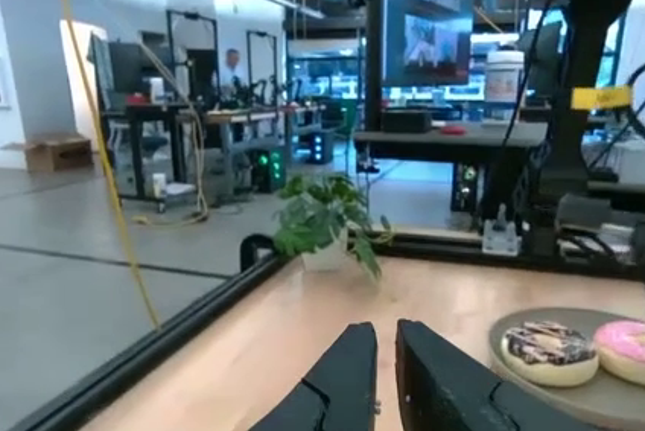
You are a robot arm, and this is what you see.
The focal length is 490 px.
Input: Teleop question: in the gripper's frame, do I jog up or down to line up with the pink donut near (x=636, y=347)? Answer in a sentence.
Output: In the gripper's frame, pointing straight at the pink donut near (x=636, y=347) requires the gripper to move down.
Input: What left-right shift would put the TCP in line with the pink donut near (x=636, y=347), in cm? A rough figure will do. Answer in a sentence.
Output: The off-center distance of the pink donut near (x=636, y=347) from the gripper centerline is 24 centimetres right.
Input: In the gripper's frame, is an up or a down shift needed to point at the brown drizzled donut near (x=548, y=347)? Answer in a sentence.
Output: To aim directly at the brown drizzled donut near (x=548, y=347), the end effector must shift, in its own frame, down.
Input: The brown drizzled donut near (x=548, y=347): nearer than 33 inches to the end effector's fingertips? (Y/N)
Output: Y
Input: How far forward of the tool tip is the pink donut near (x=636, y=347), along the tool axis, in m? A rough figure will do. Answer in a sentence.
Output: Ignoring sideways offset, the pink donut near (x=636, y=347) is ahead of the fingertips along the gripper's axis by 0.26 metres.
